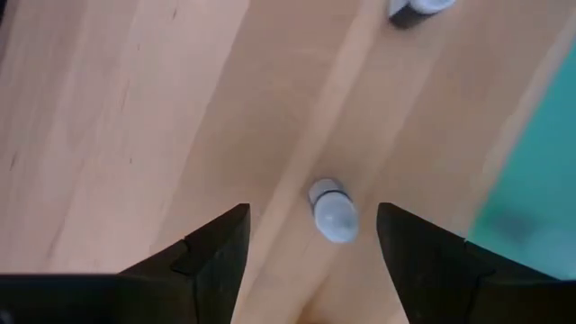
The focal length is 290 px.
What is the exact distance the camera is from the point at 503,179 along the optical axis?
0.151 m

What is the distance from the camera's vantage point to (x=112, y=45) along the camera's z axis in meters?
0.138

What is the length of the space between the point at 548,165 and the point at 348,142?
4.14 inches

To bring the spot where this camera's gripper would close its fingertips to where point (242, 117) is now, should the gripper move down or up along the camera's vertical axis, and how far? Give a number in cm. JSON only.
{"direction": "up", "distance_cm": 4.3}

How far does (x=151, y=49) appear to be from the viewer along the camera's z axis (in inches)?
5.46

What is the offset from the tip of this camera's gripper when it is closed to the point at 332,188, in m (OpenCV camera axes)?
(0.011, -0.007, 0.037)

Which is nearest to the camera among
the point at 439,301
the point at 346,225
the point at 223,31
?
the point at 439,301

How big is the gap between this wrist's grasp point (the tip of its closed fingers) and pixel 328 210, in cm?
0.9

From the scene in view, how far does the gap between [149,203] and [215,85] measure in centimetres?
6.9

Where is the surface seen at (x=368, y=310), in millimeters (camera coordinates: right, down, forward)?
(44, 83, 164)

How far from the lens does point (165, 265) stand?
0.059m

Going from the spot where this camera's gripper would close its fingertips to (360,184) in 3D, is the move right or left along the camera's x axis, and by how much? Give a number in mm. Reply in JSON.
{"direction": "right", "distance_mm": 26}

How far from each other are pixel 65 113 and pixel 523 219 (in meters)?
0.242

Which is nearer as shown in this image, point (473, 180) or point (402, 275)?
point (402, 275)

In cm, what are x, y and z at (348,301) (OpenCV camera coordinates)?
(3.2, 7.6, 16.2)

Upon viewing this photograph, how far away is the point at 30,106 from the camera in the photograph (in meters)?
0.141

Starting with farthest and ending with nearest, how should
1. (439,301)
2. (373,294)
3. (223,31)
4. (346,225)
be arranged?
(373,294), (223,31), (346,225), (439,301)

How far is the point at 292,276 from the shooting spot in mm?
157

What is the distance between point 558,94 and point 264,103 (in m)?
0.146

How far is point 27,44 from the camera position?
0.137m

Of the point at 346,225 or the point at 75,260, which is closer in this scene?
the point at 346,225

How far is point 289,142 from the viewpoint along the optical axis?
0.480 ft

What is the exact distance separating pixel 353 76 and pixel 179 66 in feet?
0.277

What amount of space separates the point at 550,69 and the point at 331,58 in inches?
4.25

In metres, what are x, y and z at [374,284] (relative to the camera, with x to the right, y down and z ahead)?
(0.047, 0.067, 0.161)

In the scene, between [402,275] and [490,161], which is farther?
[490,161]

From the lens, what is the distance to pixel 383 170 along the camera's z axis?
0.491 feet
